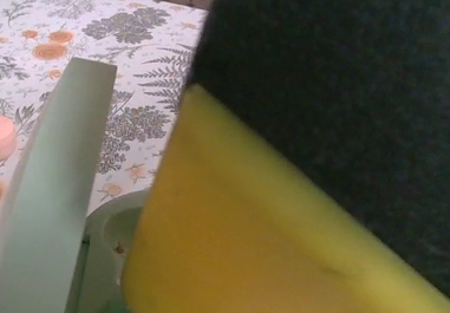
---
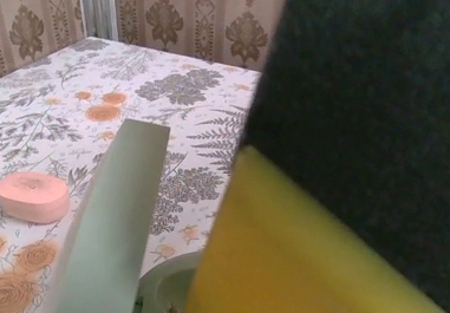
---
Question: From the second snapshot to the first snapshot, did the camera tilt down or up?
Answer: down

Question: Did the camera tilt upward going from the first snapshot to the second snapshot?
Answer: yes

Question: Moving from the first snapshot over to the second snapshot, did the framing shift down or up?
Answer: up

